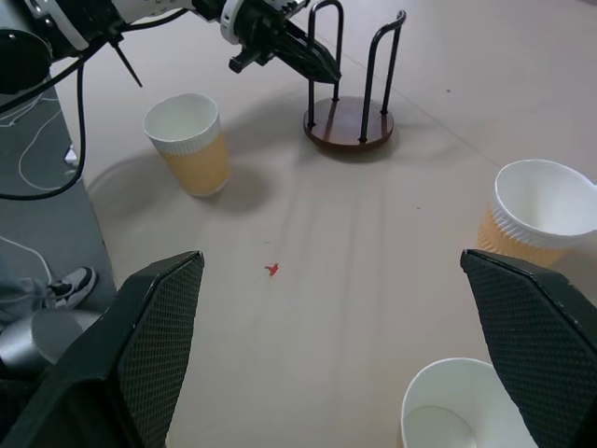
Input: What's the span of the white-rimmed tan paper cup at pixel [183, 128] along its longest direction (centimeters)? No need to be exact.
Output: 10 centimeters
